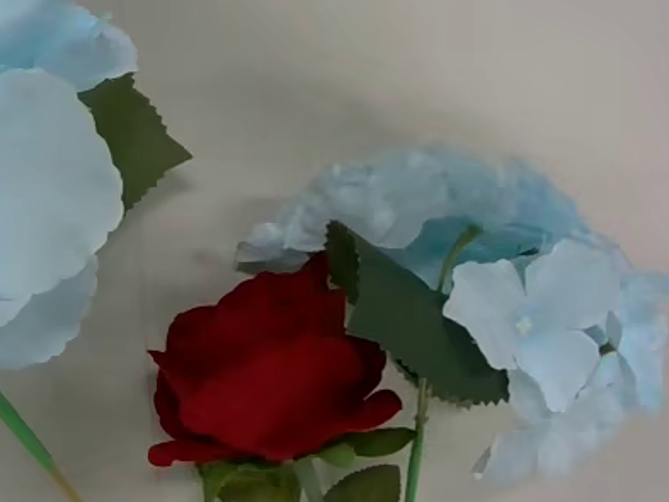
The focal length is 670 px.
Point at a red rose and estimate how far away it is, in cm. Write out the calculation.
Position in the image: (269, 365)
Opposite edges: (228, 294), (285, 459)
Size in pixels = sqrt((285 - 228)**2 + (459 - 294)**2) = 175 px
Physical size ~ 5.9 cm
Depth = focal length * physical size / size in pixels = 670 * 5.9 / 175 = 22.6 cm
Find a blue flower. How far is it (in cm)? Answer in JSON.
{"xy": [545, 324], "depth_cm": 22.5}
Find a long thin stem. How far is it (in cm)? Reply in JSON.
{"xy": [28, 441], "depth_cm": 22.9}
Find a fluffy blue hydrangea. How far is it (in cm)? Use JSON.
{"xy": [576, 339], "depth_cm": 22.4}
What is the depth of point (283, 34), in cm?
30.1
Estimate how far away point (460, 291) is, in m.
0.212
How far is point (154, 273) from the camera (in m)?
0.265
